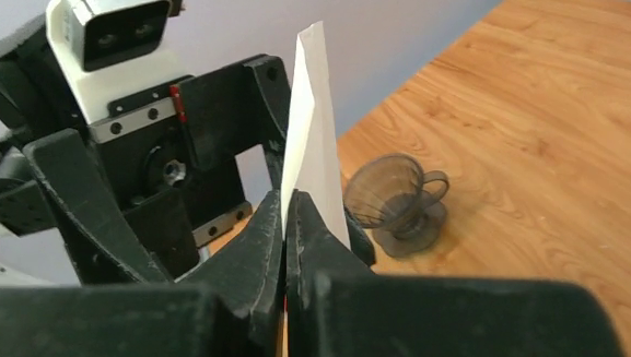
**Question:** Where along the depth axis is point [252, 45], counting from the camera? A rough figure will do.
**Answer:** 0.73 meters

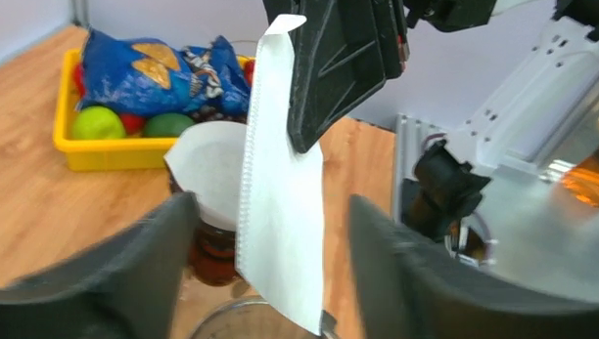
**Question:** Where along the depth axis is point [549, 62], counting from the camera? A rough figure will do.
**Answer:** 0.48 meters

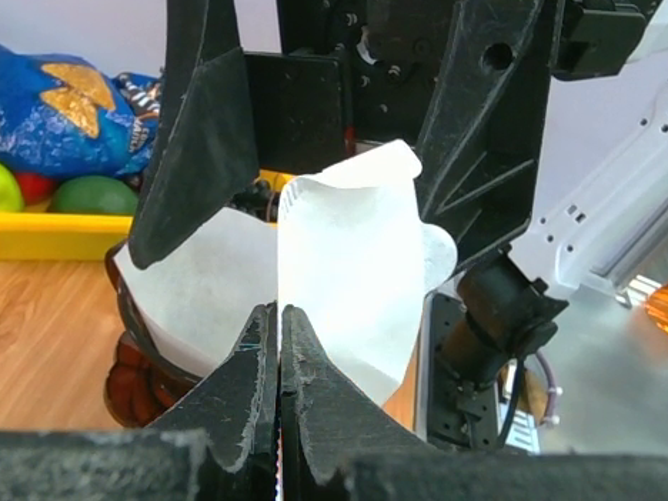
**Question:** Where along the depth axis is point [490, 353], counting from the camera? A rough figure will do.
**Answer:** 0.61 meters

